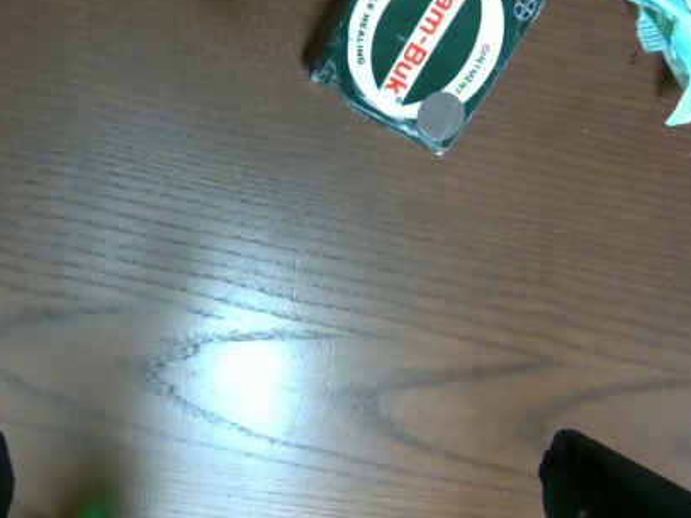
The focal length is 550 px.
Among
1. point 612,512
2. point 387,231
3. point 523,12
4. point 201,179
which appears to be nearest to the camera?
point 612,512

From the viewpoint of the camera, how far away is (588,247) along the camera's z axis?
0.893ft

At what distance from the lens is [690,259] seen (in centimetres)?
28.3

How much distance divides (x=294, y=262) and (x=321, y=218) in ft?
0.080

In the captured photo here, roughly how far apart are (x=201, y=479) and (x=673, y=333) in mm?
261

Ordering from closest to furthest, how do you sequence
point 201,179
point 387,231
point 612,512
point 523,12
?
1. point 612,512
2. point 523,12
3. point 201,179
4. point 387,231

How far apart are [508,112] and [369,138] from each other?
58 mm

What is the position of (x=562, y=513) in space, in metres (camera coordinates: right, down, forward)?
(0.035, 0.041, 0.093)

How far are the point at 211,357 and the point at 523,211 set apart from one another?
6.38 inches

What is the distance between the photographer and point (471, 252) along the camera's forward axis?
10.40 inches

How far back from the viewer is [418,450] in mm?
313

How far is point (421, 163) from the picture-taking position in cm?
24.3

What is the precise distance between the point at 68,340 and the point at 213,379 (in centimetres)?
7.4

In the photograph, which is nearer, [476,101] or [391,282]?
[476,101]

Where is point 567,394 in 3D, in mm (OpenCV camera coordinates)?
(117, 73, 309)

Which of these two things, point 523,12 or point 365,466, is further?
point 365,466

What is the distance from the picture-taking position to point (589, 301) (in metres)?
0.286

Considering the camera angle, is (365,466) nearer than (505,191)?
No

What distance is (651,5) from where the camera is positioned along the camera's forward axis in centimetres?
19.4

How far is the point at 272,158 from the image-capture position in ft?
0.760

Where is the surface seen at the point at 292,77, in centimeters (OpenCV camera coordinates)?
(-2.2, -7.2, 21.9)

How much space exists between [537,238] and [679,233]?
0.067 meters

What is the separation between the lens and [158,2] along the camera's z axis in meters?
0.200
